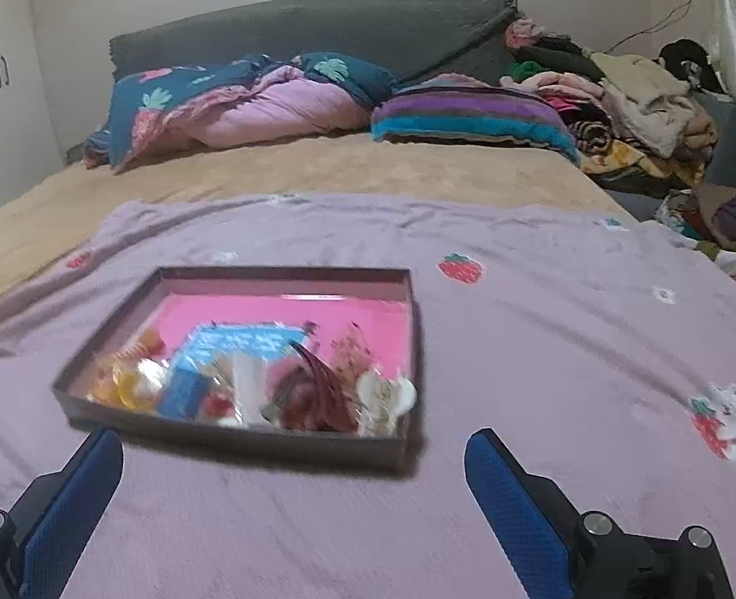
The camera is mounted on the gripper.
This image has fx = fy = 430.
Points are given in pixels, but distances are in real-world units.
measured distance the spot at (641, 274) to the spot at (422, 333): 0.35 m
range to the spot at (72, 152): 2.01 m
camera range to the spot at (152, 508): 0.24 m
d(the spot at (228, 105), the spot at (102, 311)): 1.01 m
